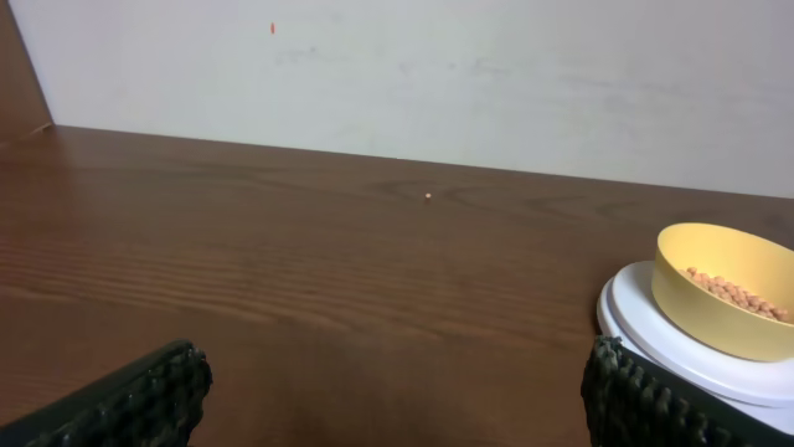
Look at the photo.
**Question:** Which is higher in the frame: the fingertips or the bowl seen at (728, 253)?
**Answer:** the bowl seen at (728, 253)

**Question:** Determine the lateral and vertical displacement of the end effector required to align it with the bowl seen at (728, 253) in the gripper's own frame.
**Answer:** 10.8 in right, 3.8 in down

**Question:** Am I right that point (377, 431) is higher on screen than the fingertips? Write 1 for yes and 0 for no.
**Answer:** 0

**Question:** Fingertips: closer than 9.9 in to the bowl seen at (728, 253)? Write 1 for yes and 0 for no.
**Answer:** 0

